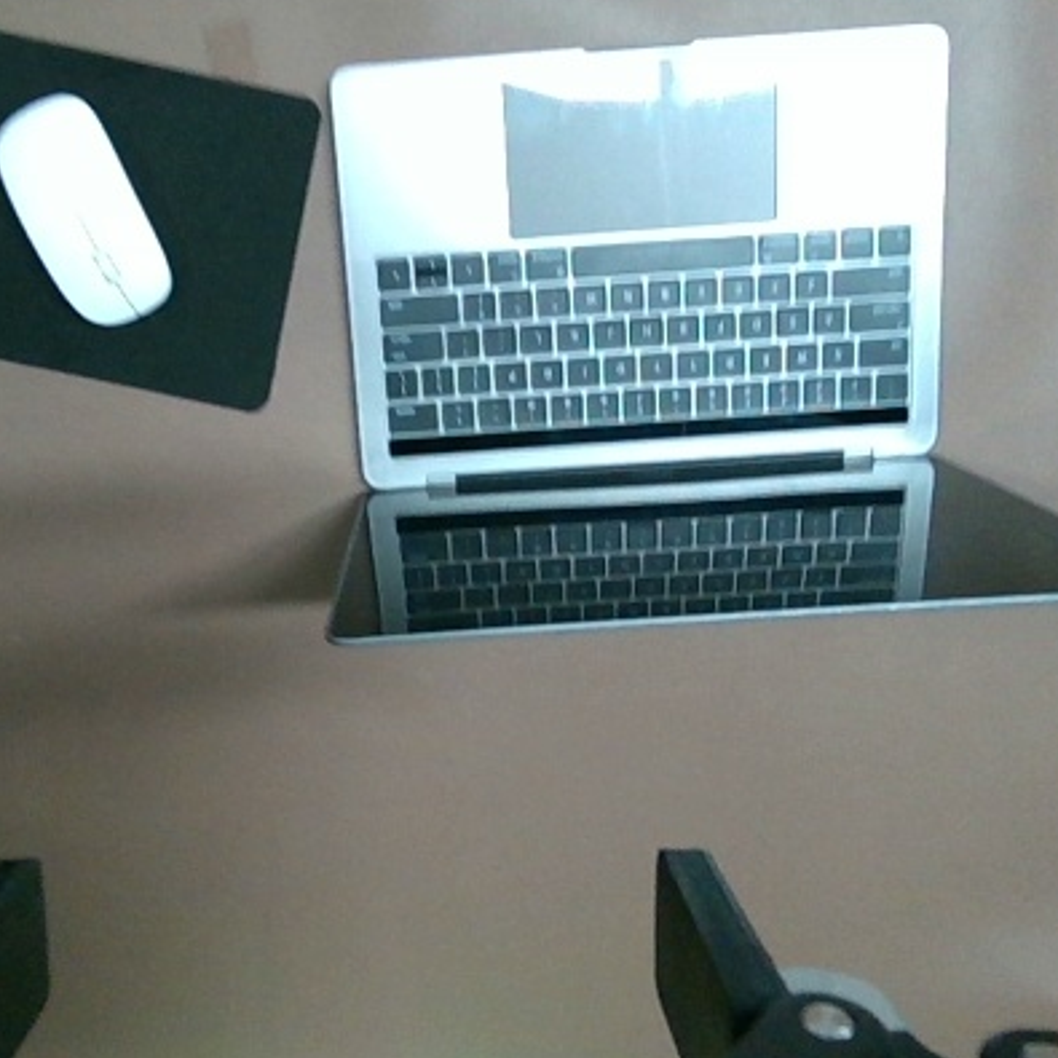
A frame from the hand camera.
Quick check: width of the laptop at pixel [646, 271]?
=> 0.302 m
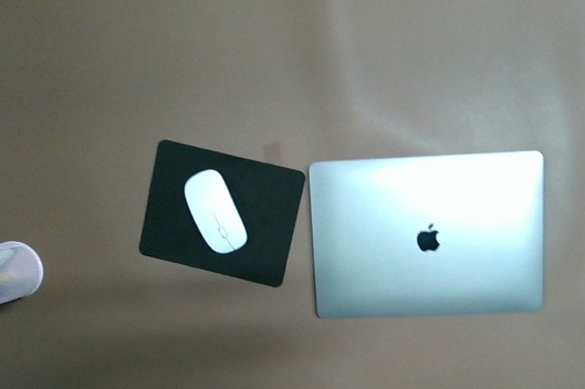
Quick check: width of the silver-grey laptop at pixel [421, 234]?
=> 0.209 m
